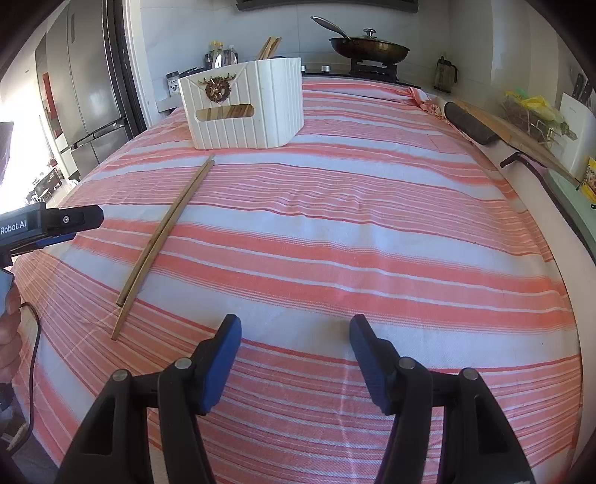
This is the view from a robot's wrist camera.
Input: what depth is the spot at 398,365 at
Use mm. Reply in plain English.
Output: Roughly 72 mm from the viewpoint.
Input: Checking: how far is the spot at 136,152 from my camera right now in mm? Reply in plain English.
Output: 355 mm, roughly.
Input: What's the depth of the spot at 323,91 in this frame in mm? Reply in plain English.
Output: Somewhere near 522 mm.
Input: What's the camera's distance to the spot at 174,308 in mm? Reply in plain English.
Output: About 132 mm from the camera.
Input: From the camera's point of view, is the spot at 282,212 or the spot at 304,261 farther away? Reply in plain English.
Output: That's the spot at 282,212.
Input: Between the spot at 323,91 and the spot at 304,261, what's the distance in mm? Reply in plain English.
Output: I get 608 mm.
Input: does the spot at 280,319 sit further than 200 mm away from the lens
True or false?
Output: false
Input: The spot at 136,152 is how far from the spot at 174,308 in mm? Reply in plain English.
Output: Estimated: 418 mm.
